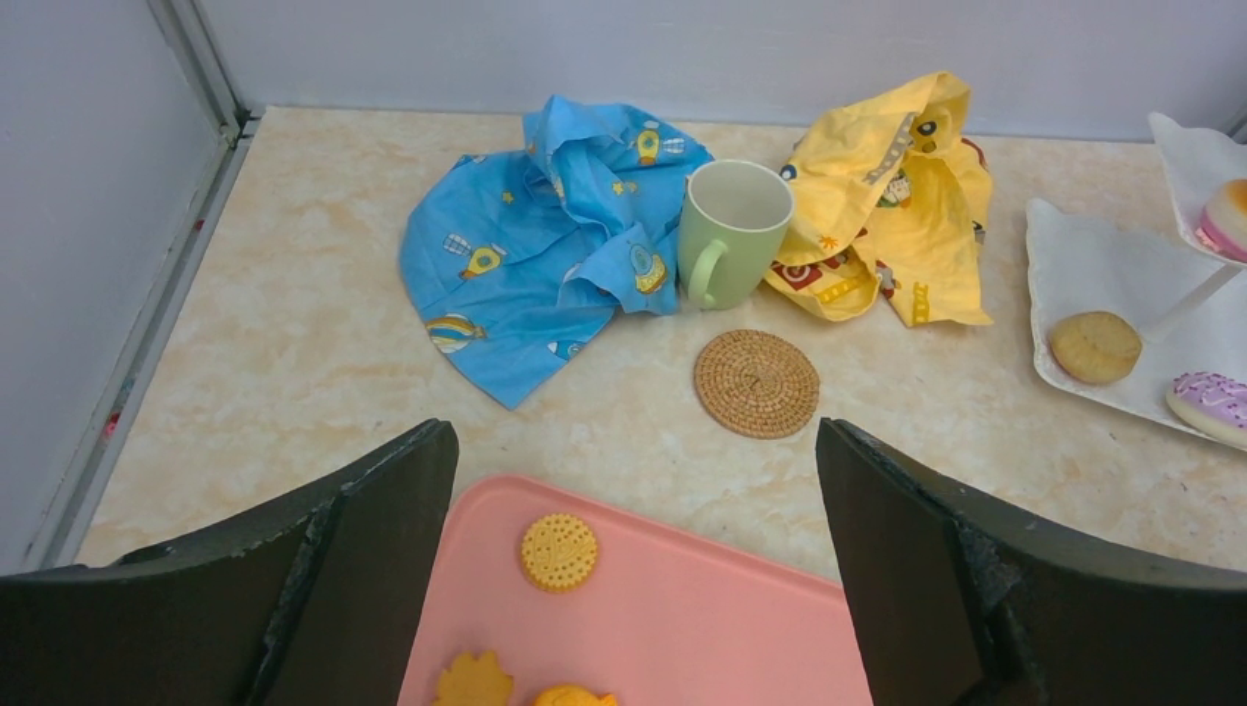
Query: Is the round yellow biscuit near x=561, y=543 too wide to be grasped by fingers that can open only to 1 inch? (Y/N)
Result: Y
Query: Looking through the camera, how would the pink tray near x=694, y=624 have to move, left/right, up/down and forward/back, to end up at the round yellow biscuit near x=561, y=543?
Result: 3.2 inches to the left / 1.8 inches up / 0.5 inches forward
